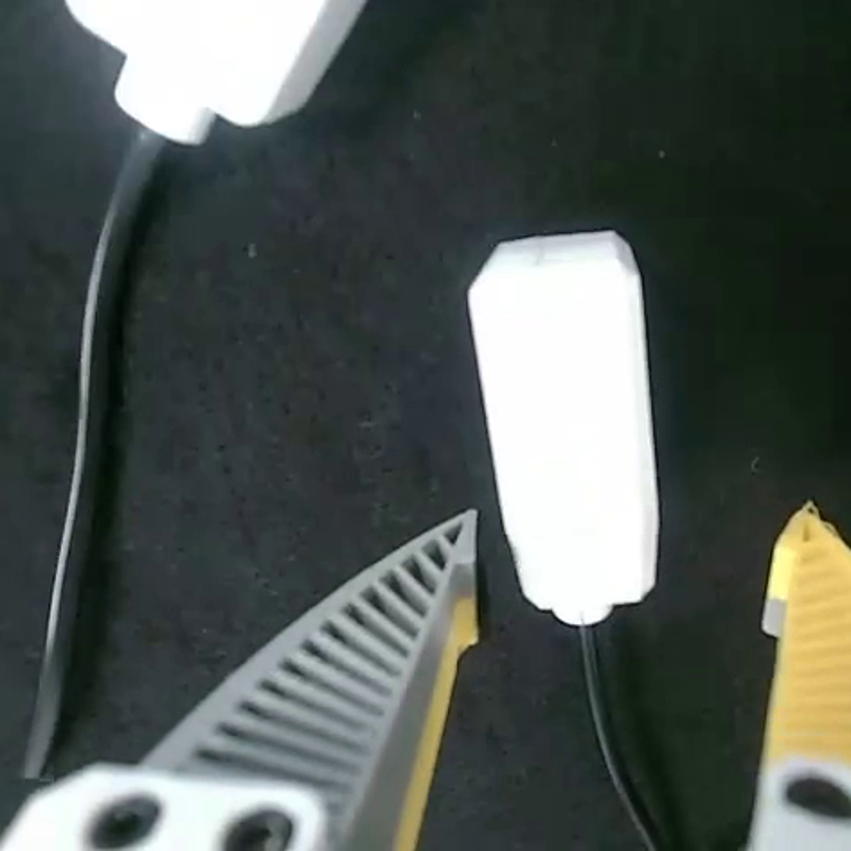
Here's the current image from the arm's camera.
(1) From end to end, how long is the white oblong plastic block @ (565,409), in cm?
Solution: I'd guess 5.4 centimetres.
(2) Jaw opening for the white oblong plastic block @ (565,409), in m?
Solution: Around 0.021 metres, I'd say.
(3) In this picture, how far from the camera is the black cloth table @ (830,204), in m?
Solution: The black cloth table @ (830,204) sits about 0.123 metres away.
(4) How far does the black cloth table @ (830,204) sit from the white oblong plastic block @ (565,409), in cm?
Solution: About 5.5 centimetres.
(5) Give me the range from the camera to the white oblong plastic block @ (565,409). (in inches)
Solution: Estimated at 4.0 inches.
